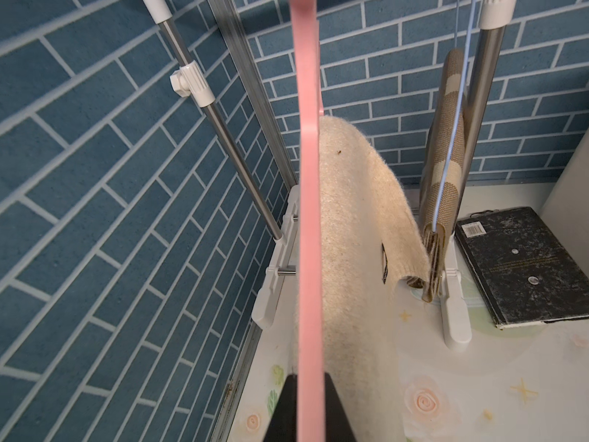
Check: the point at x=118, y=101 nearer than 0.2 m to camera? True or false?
False.

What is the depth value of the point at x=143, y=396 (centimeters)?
Roughly 35.8 cm.

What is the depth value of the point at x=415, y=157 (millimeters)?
Roughly 628 mm.

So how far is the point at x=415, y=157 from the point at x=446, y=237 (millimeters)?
Roughly 385 mm.

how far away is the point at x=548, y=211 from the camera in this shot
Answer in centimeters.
Roughly 43.5 cm.

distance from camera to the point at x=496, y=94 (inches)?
Roughly 19.0 in.

